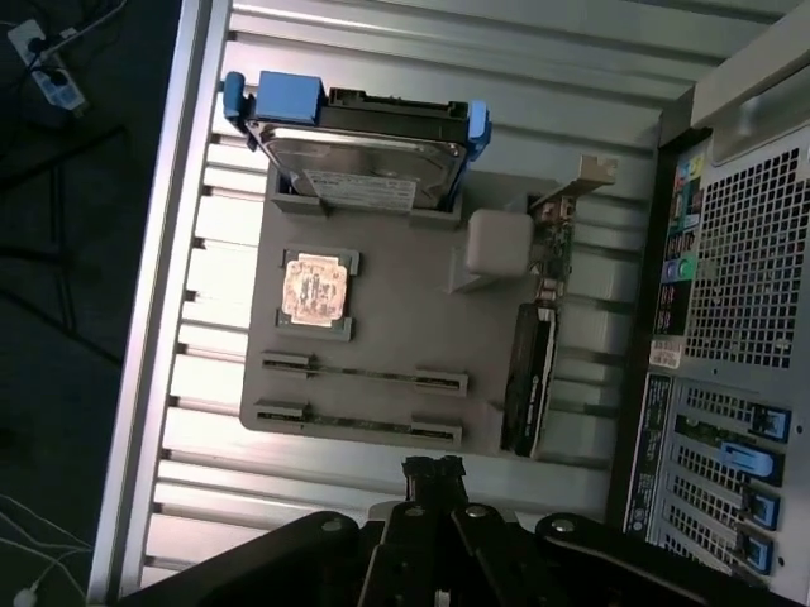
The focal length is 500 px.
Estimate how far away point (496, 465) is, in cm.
36.9
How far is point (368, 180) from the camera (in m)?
0.275
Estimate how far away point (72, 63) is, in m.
1.205
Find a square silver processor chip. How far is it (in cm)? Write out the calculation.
Location: (317, 278)
Edge pixels: (310, 325), (318, 255)
Span in pixels = √((318 − 310)² + (325 − 255)²) = 70 px
Physical span ≈ 5.0 cm
Depth = focal length × physical span / span in pixels = 500 × 5.0 / 70 = 35.7 cm
